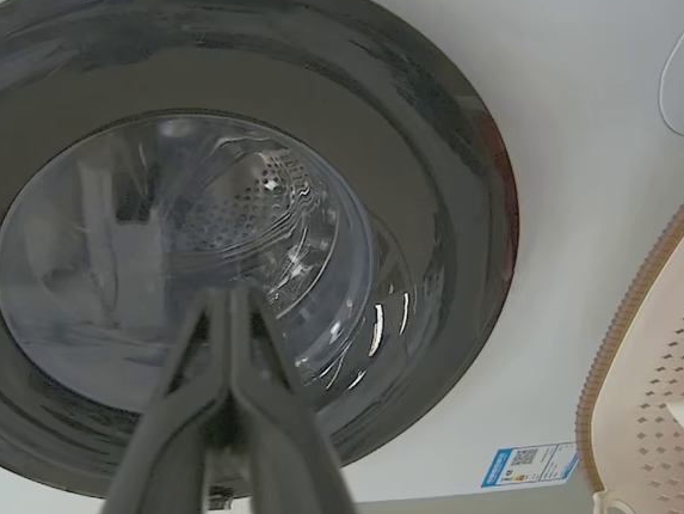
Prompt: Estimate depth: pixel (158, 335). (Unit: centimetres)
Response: That's 55.0 cm.

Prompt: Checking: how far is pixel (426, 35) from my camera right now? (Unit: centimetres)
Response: Roughly 42.5 cm.

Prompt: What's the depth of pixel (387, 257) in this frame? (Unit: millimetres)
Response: It's about 509 mm away.

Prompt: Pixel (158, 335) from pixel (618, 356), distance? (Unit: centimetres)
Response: Around 40.6 cm.

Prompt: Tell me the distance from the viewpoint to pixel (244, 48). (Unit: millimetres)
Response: That's 363 mm.

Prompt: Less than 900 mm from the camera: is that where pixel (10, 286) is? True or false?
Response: true

